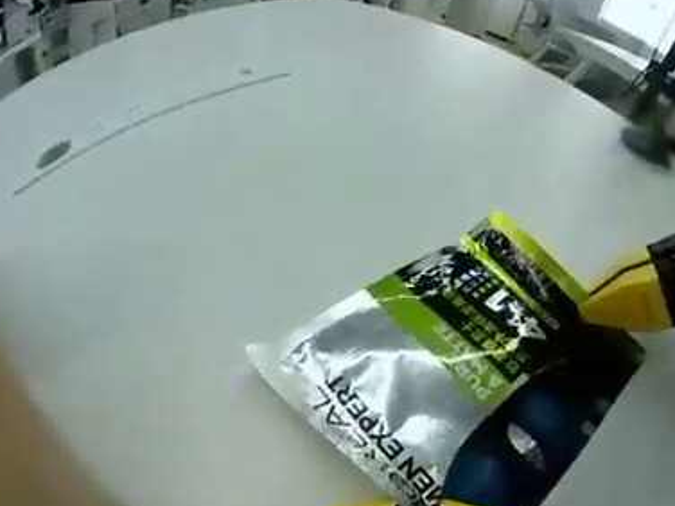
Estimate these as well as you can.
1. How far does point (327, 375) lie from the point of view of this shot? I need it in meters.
Approximately 0.145 m.
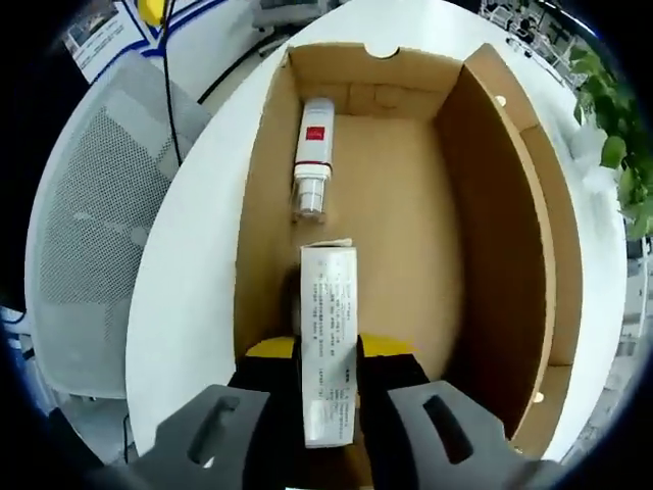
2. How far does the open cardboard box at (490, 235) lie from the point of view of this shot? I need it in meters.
Approximately 0.124 m.
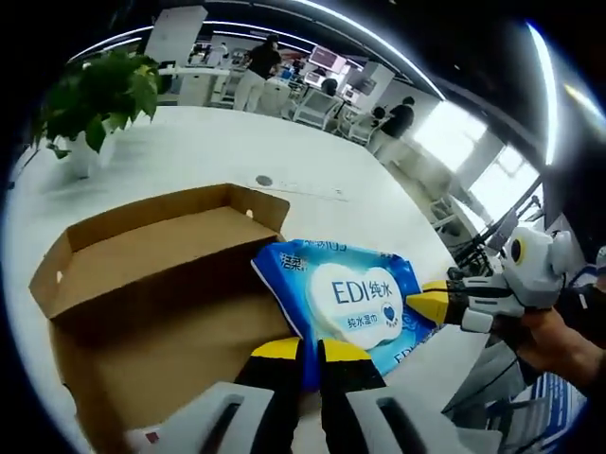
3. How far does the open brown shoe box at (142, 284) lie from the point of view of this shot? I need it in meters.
Approximately 0.131 m.
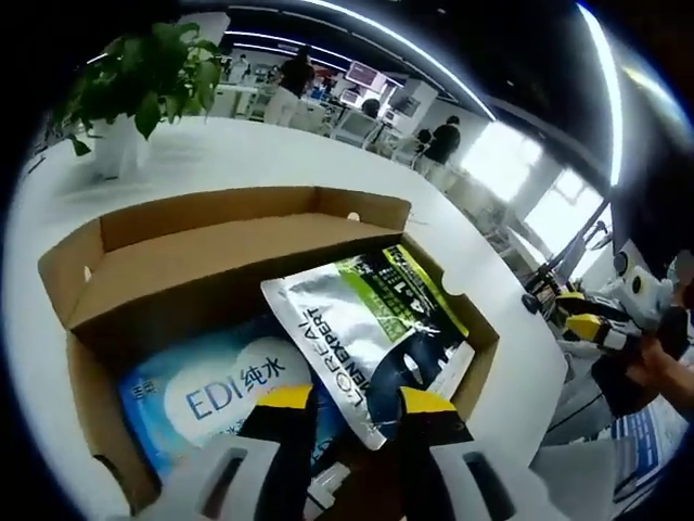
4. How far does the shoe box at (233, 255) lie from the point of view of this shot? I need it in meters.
Approximately 0.127 m.
